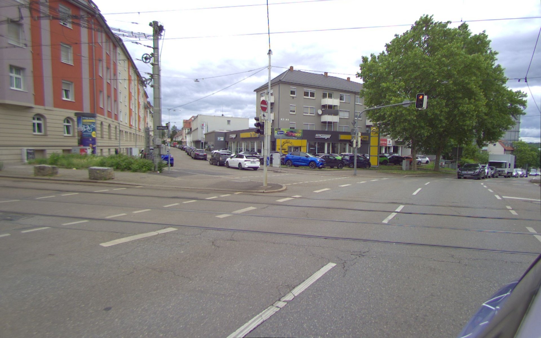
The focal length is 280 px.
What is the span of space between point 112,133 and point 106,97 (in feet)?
15.4

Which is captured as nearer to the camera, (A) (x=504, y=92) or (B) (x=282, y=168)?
(B) (x=282, y=168)

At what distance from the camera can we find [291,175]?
2033cm

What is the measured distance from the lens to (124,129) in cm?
4336

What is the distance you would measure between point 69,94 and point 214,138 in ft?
101

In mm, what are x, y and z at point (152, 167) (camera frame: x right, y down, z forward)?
(-6969, 101, 17009)

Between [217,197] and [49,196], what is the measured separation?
18.1 feet

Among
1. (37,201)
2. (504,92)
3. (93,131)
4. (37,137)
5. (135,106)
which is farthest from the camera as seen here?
(135,106)

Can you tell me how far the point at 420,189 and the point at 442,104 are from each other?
1991 cm

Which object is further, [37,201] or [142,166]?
[142,166]

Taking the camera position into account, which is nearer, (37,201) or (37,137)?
(37,201)

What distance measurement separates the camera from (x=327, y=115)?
1904 inches

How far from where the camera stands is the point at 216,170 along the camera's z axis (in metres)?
23.1

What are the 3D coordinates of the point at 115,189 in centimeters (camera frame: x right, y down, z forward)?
(-597, 89, 1105)

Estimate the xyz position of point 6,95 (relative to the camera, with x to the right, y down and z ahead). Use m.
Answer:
(-19.62, -5.09, 21.07)

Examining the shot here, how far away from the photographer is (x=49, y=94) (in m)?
24.8

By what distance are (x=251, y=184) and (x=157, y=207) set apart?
5245 mm

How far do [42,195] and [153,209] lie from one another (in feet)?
15.7

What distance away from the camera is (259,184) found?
1265 cm

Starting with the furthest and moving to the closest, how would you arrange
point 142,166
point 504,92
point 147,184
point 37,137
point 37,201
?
point 504,92 > point 37,137 > point 142,166 > point 147,184 > point 37,201

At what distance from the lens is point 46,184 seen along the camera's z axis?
11757mm

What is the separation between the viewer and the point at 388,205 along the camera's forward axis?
29.0 ft

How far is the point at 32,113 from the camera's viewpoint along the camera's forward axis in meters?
23.5
